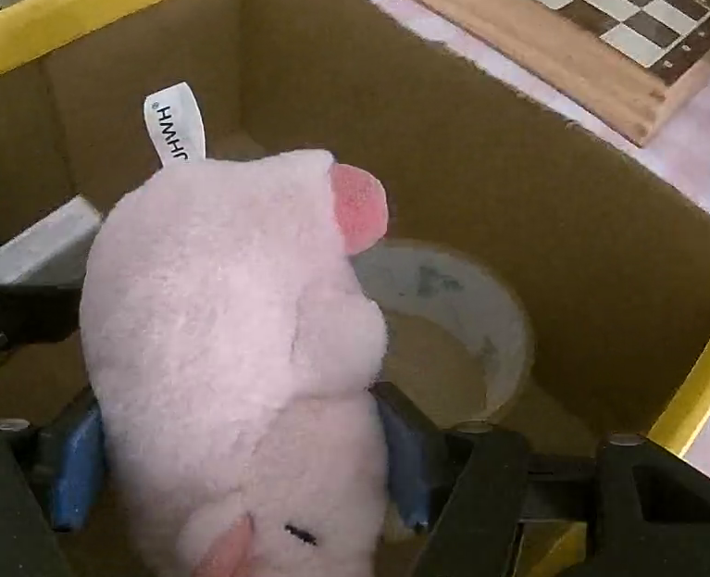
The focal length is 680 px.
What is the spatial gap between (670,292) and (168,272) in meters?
0.150

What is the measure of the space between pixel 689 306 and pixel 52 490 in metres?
0.177

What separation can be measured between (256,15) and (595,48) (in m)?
0.198

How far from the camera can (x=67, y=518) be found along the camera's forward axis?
90mm

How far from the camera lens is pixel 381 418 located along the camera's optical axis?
0.125 meters

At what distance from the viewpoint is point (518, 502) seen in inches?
3.09

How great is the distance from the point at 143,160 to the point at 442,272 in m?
0.144

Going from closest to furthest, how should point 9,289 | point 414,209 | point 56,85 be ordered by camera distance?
point 9,289 < point 56,85 < point 414,209

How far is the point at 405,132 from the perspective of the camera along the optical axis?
0.816 feet

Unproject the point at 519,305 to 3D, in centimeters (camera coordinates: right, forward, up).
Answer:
(6.0, 24.6, -0.7)

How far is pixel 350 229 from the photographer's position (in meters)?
0.130

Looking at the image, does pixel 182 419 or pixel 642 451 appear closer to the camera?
pixel 642 451

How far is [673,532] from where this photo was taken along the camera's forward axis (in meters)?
0.068

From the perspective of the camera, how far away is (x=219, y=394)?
0.114 m

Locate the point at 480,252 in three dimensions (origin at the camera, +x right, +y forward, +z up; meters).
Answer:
(0.047, 0.252, 0.013)

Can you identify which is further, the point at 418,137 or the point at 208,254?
the point at 418,137

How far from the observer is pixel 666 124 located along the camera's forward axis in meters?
0.389

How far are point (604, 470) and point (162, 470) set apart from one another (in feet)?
0.232

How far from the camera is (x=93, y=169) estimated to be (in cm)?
28.0

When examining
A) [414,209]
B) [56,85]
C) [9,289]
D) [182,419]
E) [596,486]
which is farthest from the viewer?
[414,209]

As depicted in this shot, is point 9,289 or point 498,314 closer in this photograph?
point 9,289

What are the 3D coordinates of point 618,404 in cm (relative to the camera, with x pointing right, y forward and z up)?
(9.6, 23.5, -4.2)

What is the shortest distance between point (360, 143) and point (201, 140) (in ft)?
0.444
